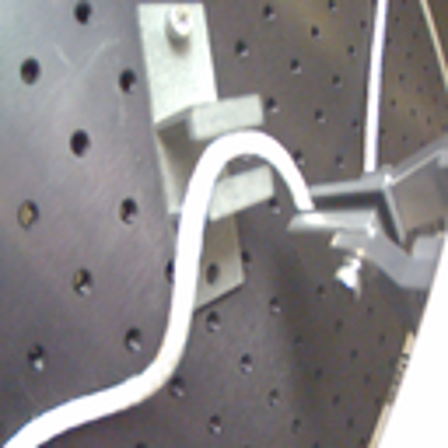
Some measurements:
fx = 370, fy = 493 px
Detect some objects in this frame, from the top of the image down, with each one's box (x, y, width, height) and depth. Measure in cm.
metal bracket: [140, 4, 133, 304], 10.9 cm
metal screw: [168, 7, 24, 35], 12.9 cm

